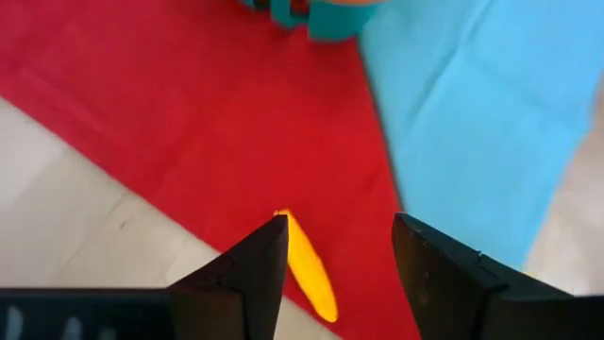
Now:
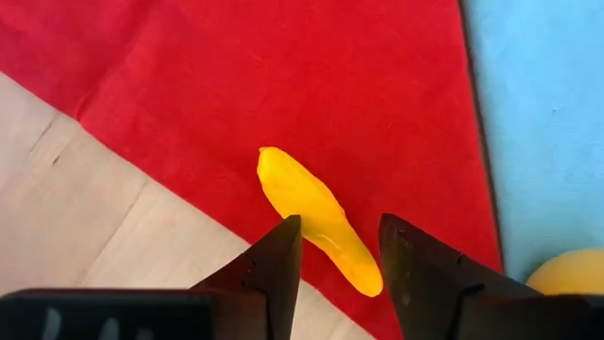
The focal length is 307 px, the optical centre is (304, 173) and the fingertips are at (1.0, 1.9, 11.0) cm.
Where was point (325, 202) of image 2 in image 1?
[310, 255]
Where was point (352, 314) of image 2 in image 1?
[327, 326]
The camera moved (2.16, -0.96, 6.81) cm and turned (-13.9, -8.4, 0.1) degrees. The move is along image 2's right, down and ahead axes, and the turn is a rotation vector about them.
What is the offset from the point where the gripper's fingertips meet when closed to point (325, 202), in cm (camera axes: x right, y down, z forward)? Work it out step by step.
Same point in image 1: (310, 255)
Lens distortion: small
With the camera's turn undone = (310, 255) rotated by (13.9, 8.4, -0.1) degrees = (355, 179)
Parallax in x = 355 - 325 = 30 px
Pixels from centre = 355 - 304 = 51 px
Depth = (focal length * move right - pixels from centre * move ahead) / parallax = (307 * 2.16 - 51 * 6.81) / 30 = (663.12 - 347.31) / 30 = 315.81 / 30 = 10.5 cm
Right of the camera = (x - centre x) * depth / focal length = (325 - 304) * 10.5 / 307 = 0.7 cm
Down from the camera = (y - centre y) * depth / focal length = (202 - 173) * 10.5 / 307 = 1.0 cm
Offset = (right, down, depth) - fingertips = (0.7, 1.0, 10.5) - (1.0, 1.9, 11.0) = (-0.3, -0.9, -0.5) cm
If I closed now, would that point be between the fingertips? maybe
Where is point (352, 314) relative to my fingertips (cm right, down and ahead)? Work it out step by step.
Same point in image 1: (327, 326)
Lens distortion: small
With the camera's turn undone = (327, 326) rotated by (13.9, 8.4, -0.1) degrees = (370, 244)
Parallax in y = 244 - 314 = -70 px
Pixels from centre = 244 - 173 = 71 px
Depth = (focal length * move down - pixels from centre * move ahead) / parallax = (307 * (-0.96) - 71 * 6.81) / (-70) = (-294.72 - 483.51) / (-70) = -778.23 / (-70) = 11.1 cm
Right of the camera = (x - centre x) * depth / focal length = (352 - 304) * 11.1 / 307 = 1.7 cm
Down from the camera = (y - centre y) * depth / focal length = (314 - 173) * 11.1 / 307 = 5.1 cm
Offset = (right, down, depth) - fingertips = (1.7, 5.1, 11.1) - (1.0, 1.9, 11.0) = (0.7, 3.2, 0.1) cm
If I closed now, would that point be between the fingertips? no
